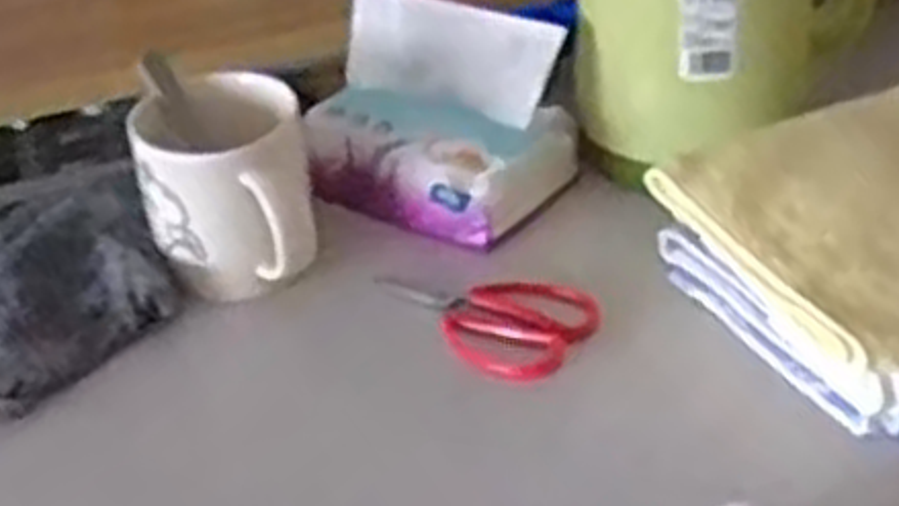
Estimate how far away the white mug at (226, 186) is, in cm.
76.6
